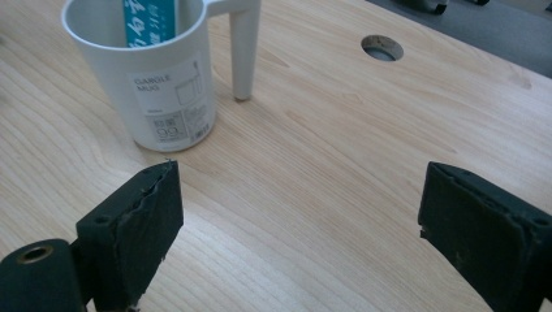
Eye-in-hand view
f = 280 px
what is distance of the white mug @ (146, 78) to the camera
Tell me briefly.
Around 16.2 centimetres.
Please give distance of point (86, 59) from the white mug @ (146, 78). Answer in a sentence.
I get 3.4 centimetres.
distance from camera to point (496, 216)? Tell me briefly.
Somewhere near 6.4 centimetres.
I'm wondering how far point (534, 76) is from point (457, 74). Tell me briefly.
About 9.6 centimetres, straight-line.
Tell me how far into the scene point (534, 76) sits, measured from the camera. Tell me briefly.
Somewhere near 32.1 centimetres.
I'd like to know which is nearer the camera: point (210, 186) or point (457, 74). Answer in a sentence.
The nearer one is point (210, 186).
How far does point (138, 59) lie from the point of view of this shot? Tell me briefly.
About 15.1 centimetres.
